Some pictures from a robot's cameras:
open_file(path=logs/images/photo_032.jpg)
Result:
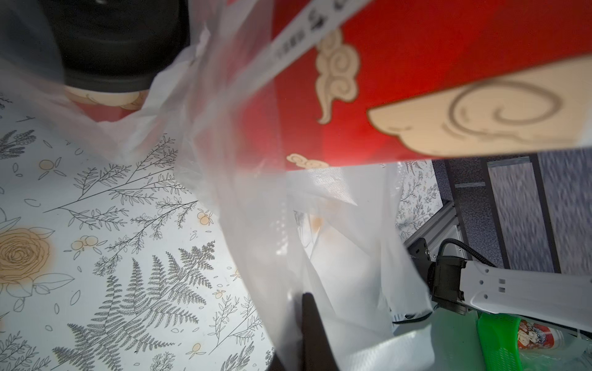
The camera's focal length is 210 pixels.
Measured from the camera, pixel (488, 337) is 0.605m away.
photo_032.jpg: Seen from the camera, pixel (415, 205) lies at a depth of 0.528m.
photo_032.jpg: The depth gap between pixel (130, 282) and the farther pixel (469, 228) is 0.408m.
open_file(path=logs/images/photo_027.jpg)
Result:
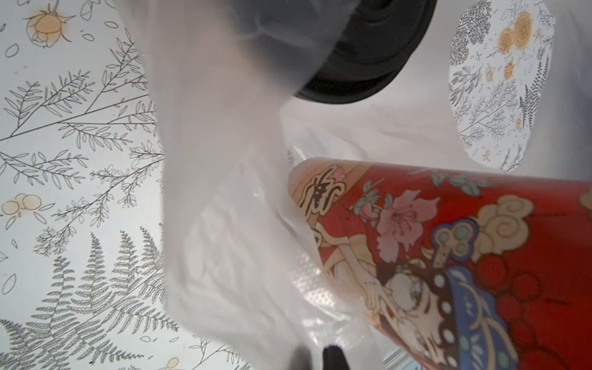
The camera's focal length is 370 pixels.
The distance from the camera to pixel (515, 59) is 0.482m.
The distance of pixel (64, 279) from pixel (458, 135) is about 0.423m.
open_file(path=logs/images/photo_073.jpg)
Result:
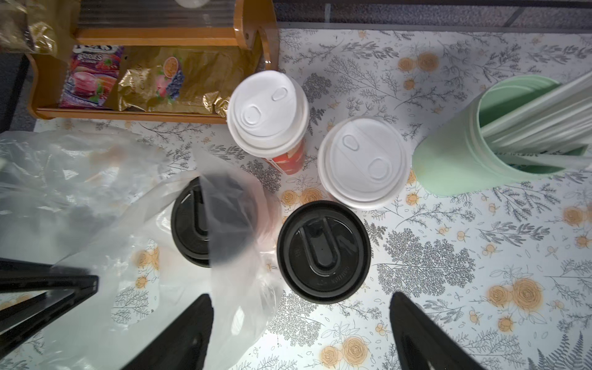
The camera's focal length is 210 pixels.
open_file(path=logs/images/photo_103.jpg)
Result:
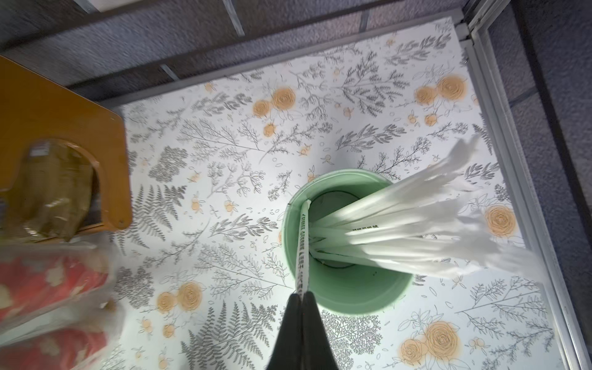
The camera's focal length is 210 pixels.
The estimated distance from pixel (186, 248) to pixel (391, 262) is 0.311m.
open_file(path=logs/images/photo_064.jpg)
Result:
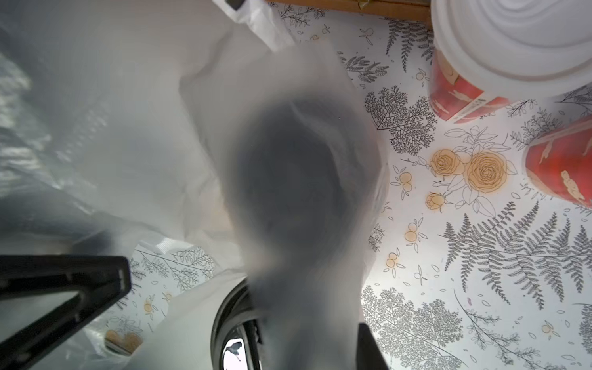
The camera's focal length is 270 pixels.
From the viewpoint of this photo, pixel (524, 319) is 0.245m away.
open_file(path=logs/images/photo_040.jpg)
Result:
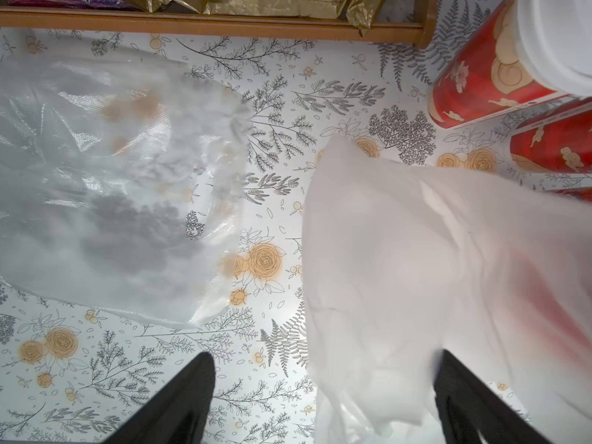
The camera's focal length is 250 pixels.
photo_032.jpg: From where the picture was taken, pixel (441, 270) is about 0.384m away.
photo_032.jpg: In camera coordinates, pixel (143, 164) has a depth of 0.236m.
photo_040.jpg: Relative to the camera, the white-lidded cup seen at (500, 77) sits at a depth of 0.158m.
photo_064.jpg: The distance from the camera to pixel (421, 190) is 0.277m.
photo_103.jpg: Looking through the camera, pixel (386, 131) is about 0.321m away.
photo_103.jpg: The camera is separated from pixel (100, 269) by 0.310m.
